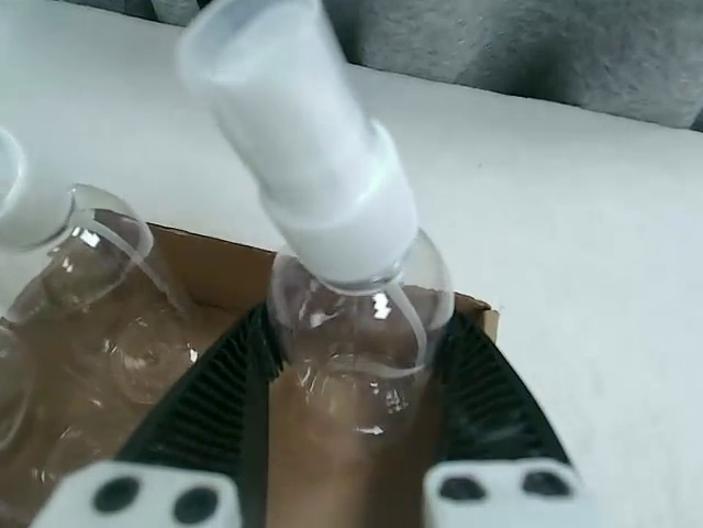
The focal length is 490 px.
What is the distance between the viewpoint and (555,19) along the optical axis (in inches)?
9.96

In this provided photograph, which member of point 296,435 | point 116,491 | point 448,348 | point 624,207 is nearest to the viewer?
point 116,491

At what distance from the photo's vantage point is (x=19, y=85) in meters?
0.30

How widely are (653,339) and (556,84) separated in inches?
5.92

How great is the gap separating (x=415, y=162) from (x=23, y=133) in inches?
8.72

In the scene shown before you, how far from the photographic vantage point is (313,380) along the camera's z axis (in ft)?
0.42

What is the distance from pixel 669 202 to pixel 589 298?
0.289ft

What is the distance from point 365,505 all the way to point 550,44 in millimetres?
244

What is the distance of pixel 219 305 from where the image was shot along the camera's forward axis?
20.9 cm

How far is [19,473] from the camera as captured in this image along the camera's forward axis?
16.6cm

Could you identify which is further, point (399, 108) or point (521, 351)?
point (399, 108)

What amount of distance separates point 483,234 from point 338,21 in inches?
5.90

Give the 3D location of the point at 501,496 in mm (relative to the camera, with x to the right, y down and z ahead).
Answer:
(21, 35, 74)

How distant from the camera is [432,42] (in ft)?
0.89

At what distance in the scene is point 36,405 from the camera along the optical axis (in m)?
0.17

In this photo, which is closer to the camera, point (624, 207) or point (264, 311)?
point (264, 311)

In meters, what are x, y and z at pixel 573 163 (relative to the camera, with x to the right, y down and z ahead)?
(0.124, -0.059, 0.290)

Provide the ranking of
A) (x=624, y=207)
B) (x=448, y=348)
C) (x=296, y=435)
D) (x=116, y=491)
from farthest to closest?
(x=624, y=207) > (x=296, y=435) > (x=448, y=348) > (x=116, y=491)

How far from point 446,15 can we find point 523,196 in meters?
0.10

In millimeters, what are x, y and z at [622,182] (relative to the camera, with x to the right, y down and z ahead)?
(149, -47, 283)

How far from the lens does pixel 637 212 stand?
0.27 metres

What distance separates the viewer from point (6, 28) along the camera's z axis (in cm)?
33.0
